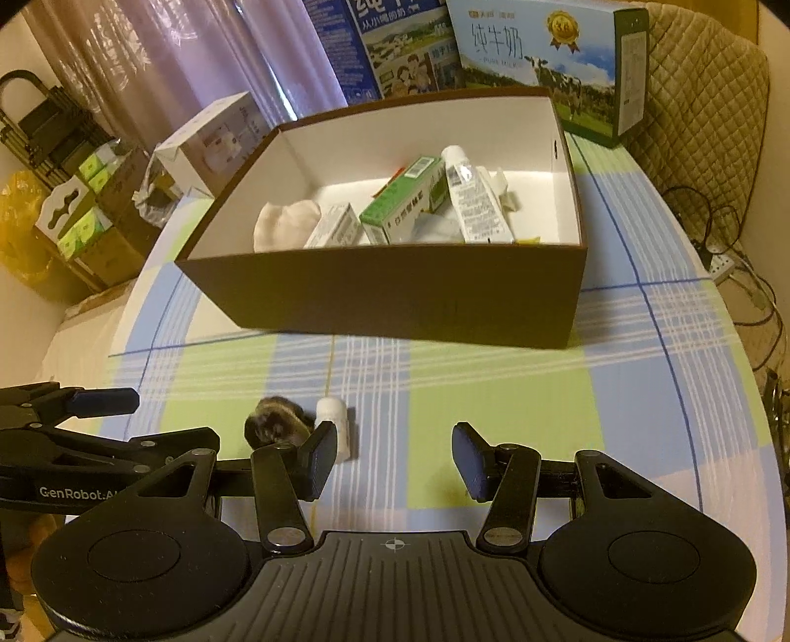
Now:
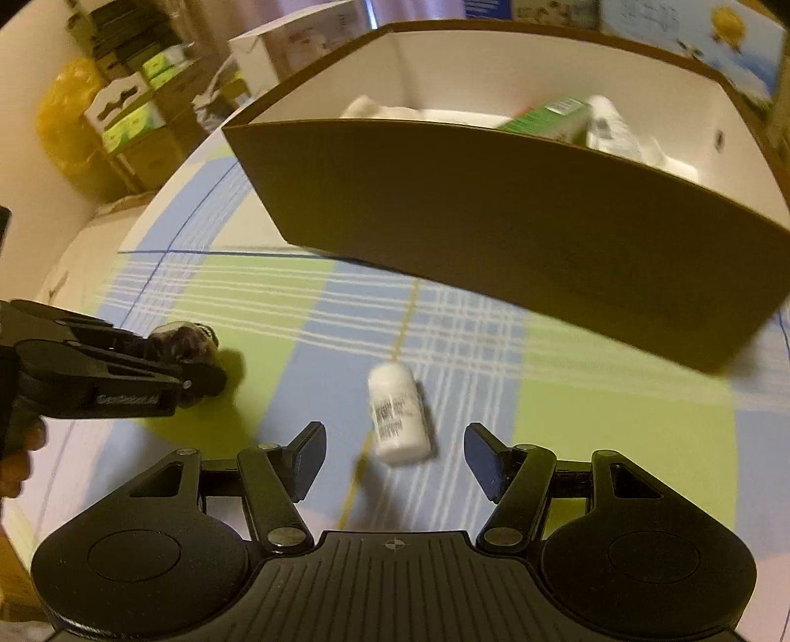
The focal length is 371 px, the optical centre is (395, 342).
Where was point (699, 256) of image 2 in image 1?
[492, 280]
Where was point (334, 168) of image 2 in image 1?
[255, 280]
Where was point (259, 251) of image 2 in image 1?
[222, 337]
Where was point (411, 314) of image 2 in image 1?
[332, 362]
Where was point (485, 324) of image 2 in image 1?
[382, 357]
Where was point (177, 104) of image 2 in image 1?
[119, 203]
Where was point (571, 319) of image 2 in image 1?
[440, 339]
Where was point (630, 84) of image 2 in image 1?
[476, 124]
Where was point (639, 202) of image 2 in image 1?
[433, 263]
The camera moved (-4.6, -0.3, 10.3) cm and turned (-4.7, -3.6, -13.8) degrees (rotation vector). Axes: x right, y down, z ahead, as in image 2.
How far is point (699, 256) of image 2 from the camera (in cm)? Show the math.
Match in image 1: (492, 280)
Lens distortion: too large to triangulate
Estimated depth ≈ 11.6 cm
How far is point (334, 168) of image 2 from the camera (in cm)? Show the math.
Match in image 1: (255, 280)
Lens distortion: too large to triangulate
Estimated depth ≈ 18.9 cm
